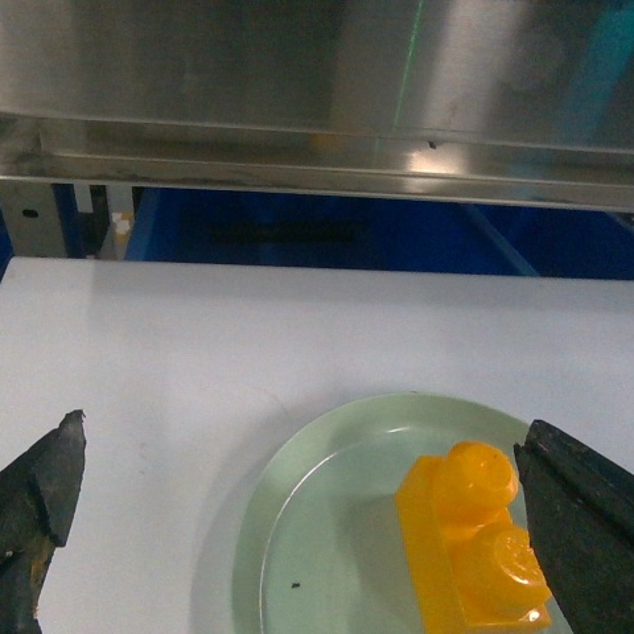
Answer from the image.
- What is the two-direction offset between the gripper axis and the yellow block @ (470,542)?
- 6.5 cm right and 8.2 cm down
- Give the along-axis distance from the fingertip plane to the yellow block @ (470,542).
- approximately 4.1 cm
